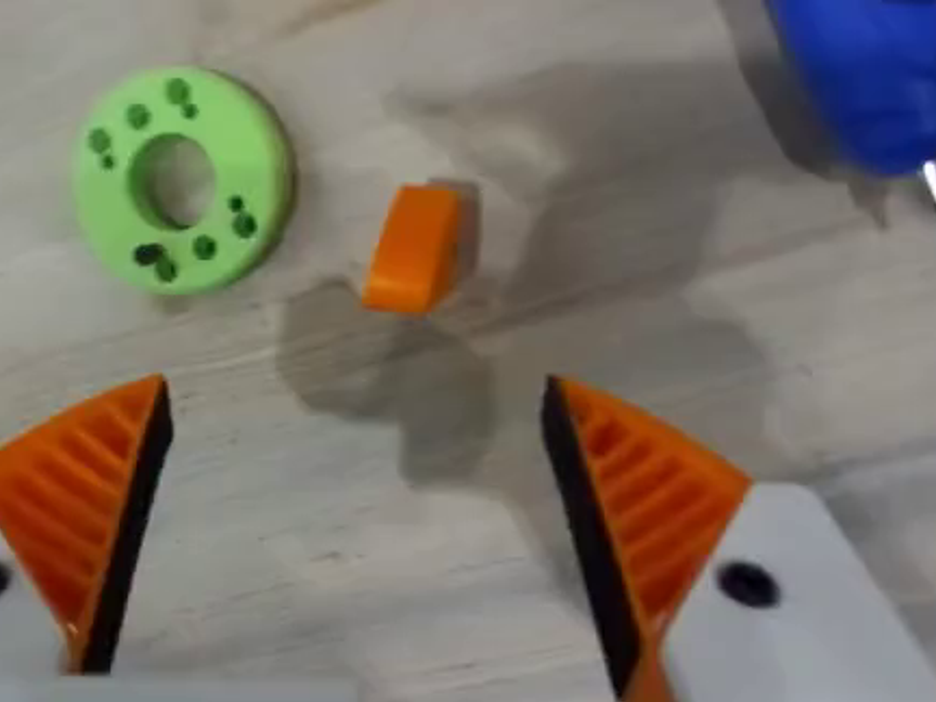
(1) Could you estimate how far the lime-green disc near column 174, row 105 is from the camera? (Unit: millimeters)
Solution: 310 millimeters
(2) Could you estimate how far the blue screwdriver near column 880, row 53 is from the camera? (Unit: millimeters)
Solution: 240 millimeters
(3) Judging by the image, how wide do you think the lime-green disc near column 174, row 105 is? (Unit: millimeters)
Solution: 90 millimeters
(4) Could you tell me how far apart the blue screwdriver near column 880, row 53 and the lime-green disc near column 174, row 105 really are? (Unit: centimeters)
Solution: 24.0 centimeters
